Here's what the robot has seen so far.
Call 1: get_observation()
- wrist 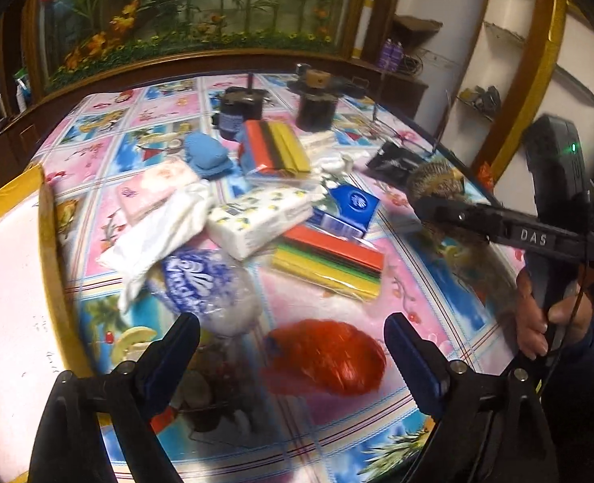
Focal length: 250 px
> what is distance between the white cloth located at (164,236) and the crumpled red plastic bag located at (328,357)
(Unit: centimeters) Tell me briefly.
About 12.2 centimetres, straight-line.
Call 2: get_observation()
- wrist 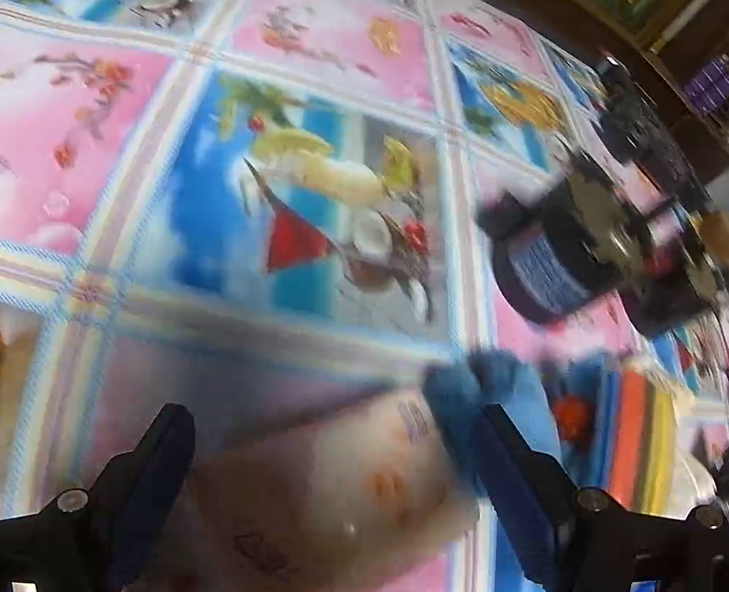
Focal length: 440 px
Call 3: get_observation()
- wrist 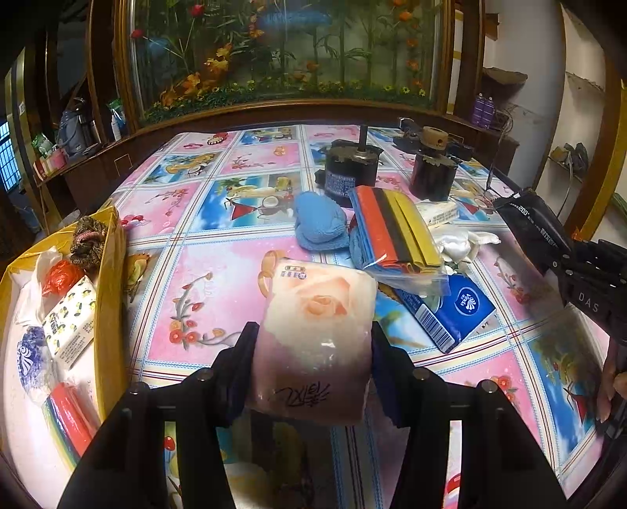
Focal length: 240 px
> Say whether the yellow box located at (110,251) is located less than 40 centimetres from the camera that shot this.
yes
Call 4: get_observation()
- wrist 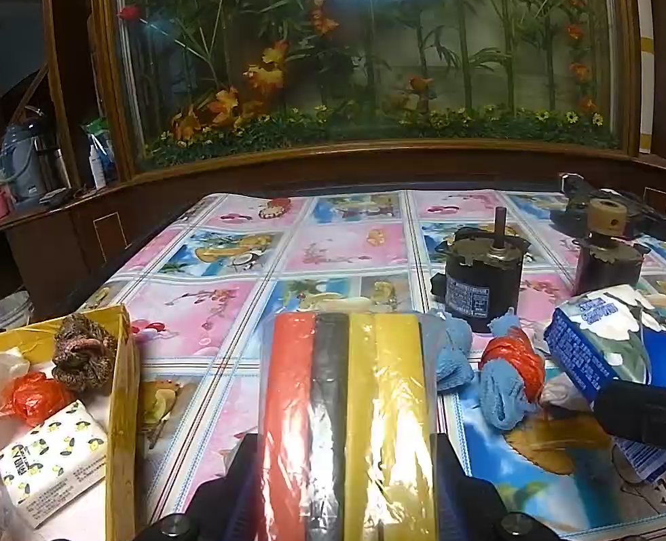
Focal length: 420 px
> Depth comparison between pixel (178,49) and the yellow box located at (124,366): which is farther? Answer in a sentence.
The more distant is pixel (178,49).
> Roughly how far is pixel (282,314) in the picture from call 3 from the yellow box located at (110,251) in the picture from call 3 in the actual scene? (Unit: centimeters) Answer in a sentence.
I get 18.7 centimetres.
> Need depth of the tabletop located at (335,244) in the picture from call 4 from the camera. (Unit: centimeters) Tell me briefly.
48.5 centimetres.
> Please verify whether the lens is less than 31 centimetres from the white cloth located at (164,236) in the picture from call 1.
yes
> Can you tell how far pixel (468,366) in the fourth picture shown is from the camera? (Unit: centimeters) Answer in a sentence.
It's roughly 23.3 centimetres from the lens.
